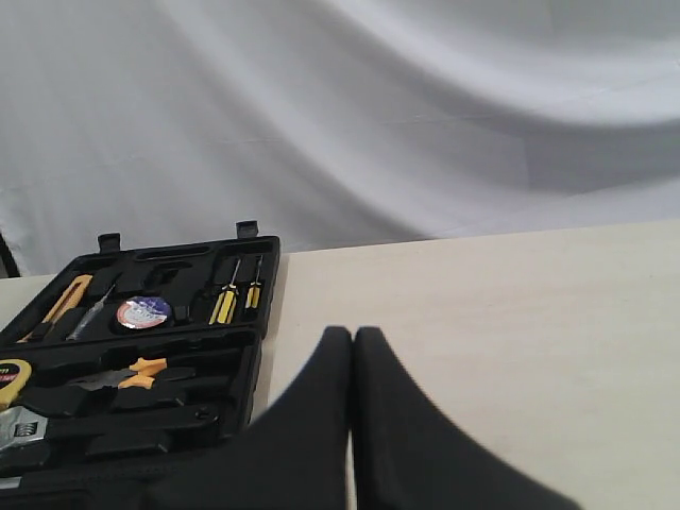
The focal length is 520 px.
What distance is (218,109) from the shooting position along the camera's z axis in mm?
1068

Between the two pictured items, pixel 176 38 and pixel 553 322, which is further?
pixel 176 38

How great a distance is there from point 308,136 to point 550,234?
0.551 metres

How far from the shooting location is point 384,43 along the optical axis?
976 mm

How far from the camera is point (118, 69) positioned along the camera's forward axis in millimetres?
1053

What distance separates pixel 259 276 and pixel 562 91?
68.4 cm

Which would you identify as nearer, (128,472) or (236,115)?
(128,472)

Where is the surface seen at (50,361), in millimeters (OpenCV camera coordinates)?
(-264, 118, 484)

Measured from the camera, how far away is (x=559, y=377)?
1.404 feet

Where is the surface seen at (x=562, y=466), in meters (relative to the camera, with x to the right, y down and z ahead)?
(0.147, 0.154, 0.348)

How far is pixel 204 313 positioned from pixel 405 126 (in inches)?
24.59

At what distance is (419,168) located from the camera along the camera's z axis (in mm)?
1061

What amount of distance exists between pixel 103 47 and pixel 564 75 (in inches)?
34.57

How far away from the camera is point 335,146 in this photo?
3.517ft

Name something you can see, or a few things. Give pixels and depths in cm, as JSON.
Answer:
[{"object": "toolbox", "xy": [256, 362], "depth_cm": 45.9}, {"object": "tape roll", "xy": [143, 312], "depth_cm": 53.9}]

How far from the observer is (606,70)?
37.25 inches

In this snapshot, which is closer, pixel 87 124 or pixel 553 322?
pixel 553 322

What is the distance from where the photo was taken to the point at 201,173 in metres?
1.126
